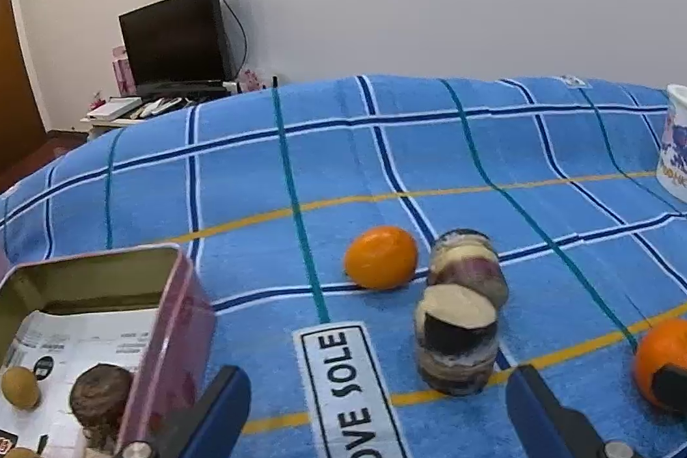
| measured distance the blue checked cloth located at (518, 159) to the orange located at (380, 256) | 7 inches |
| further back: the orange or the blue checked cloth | the blue checked cloth |
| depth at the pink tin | 6 inches |
